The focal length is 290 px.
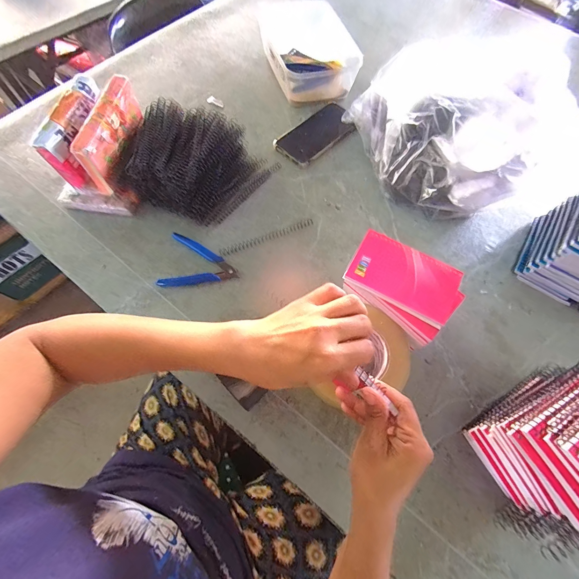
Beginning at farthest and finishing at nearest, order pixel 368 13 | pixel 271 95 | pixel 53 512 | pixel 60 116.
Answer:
pixel 368 13 > pixel 271 95 > pixel 60 116 > pixel 53 512

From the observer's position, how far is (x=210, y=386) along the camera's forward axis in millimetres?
391

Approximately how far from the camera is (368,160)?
0.551 meters

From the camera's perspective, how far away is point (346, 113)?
564mm

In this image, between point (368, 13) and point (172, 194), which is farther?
point (368, 13)

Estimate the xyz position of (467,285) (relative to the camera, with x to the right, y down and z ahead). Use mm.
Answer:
(277, -6, 457)

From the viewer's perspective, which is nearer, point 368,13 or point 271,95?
point 271,95

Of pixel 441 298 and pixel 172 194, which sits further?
pixel 172 194

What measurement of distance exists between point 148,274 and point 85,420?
44.02 inches

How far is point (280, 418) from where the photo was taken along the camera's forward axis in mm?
376

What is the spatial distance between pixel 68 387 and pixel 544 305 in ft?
2.077

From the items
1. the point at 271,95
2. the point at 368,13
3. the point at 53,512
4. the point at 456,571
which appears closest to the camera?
the point at 53,512

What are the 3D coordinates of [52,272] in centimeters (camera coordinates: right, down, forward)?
(-104.5, -7.3, 129.8)

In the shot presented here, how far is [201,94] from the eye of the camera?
623 mm

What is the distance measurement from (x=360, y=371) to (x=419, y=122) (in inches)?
16.58

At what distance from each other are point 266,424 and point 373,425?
16.3cm

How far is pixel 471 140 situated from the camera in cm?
43.4

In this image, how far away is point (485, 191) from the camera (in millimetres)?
451

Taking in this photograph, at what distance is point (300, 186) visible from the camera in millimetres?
525

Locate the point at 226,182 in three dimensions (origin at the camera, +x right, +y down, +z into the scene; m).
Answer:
(-0.104, -0.176, 0.484)

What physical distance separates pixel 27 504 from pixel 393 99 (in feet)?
2.226

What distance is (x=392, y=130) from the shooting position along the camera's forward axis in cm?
52.8

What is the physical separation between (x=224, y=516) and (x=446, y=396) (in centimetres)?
35.0
